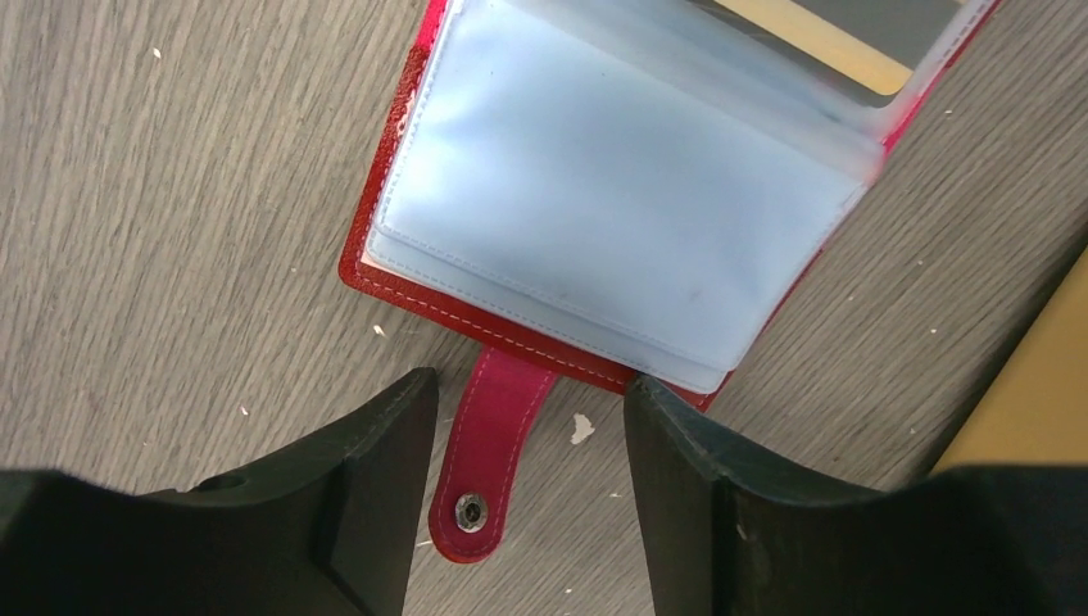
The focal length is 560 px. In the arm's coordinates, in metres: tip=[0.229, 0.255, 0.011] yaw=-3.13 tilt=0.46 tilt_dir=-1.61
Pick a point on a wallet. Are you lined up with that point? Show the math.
Wallet: at (637, 144)
Spot straight below the gripper: (526, 382)
Gap right in the image ≈ 0.023 m
Gap up in the image ≈ 0.063 m
Image right, in the arm's axes = (cos(yaw), sin(yaw)) = (cos(-3.13), sin(-3.13)) = (-1.000, -0.012)
Image up, in the arm's axes = (-sin(yaw), cos(yaw)) = (0.012, -1.000)
Move = gap right × image right + gap up × image up = 0.023 × (-1.000, -0.012) + 0.063 × (0.012, -1.000) = (-0.022, -0.063) m
New position = tip + move = (0.229, 0.255) + (-0.022, -0.063) = (0.207, 0.192) m
Distance to move = √((-0.022)² + (-0.063)²) = 0.067 m
Lined up (within 0.02 m)? 0.067 ≥ 0.02, so no
